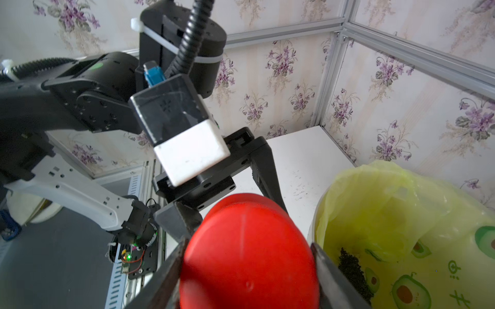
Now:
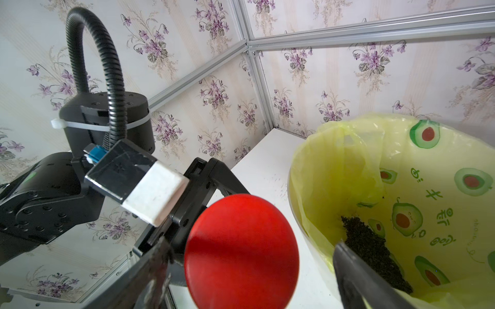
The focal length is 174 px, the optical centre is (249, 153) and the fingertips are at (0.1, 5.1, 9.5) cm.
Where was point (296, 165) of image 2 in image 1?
[336, 188]
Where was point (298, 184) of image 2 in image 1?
[330, 207]
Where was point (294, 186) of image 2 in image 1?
[325, 208]
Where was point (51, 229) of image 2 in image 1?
[101, 123]
